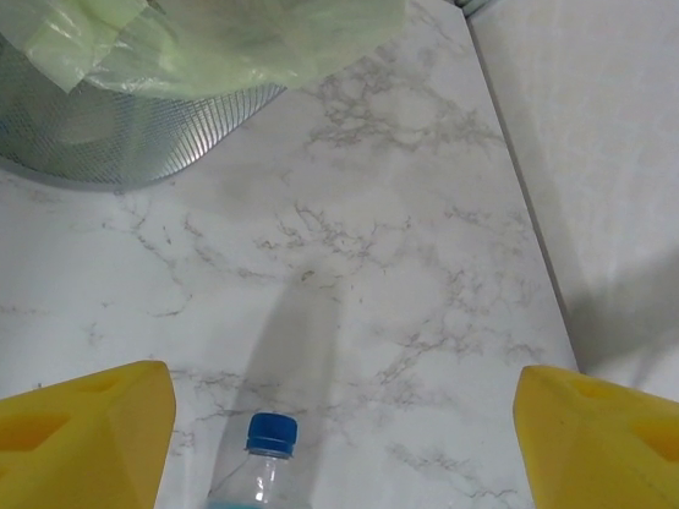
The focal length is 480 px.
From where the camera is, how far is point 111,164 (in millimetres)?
266

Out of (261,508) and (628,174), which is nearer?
(261,508)

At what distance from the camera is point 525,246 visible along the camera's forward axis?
64.9 centimetres

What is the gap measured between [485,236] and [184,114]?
448 mm

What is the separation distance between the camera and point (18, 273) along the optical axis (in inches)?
10.51

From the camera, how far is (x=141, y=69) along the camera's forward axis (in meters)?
0.17

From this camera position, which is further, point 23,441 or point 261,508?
point 261,508

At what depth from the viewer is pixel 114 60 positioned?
165 millimetres

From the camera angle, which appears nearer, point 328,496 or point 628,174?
point 328,496

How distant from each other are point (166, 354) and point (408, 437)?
0.22 meters

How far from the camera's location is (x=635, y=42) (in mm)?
619

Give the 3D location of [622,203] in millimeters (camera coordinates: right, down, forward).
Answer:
(386, -69, 647)

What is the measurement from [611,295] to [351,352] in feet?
1.49

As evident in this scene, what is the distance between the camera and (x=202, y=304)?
33.2cm

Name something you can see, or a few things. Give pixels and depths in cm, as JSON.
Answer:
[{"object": "worktop bottle", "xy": [262, 485], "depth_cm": 30.9}]

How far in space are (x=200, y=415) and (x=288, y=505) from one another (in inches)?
3.53

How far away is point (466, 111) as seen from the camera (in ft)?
2.14

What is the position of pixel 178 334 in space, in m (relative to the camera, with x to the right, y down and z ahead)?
(-0.106, 0.052, 0.315)
